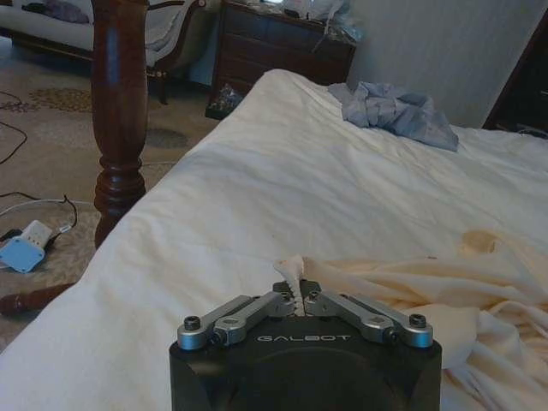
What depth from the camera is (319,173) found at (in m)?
0.620

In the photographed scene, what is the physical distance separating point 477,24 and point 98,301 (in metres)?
3.880

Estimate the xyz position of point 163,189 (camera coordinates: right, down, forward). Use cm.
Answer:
(-15.3, -2.8, 46.1)

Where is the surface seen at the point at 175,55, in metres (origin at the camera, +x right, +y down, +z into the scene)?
(-0.814, -1.254, 2.714)

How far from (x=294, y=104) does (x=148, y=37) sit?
2.278 m

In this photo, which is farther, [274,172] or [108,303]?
[274,172]

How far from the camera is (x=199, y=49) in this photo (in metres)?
3.138

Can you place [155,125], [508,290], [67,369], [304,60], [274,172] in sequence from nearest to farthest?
[67,369]
[508,290]
[274,172]
[155,125]
[304,60]

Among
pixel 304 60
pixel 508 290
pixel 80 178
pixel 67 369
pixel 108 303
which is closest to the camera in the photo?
pixel 67 369

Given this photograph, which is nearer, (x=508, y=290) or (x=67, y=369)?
(x=67, y=369)

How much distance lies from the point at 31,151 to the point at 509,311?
6.729 feet

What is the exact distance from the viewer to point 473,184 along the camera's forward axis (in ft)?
2.538

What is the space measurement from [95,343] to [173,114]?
2.714 meters

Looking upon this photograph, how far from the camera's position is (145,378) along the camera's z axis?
0.737 feet

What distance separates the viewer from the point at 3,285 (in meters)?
0.999

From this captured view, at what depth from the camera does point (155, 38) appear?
2.731 meters

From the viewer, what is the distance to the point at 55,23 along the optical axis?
108.61 inches

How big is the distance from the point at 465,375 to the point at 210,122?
8.956 feet

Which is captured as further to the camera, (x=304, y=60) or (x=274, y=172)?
(x=304, y=60)

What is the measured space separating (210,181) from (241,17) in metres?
2.747

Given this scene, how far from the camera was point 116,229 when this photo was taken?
373 mm

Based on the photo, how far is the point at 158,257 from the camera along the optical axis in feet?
1.098

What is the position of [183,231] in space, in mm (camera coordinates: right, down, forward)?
(-104, 24, 380)
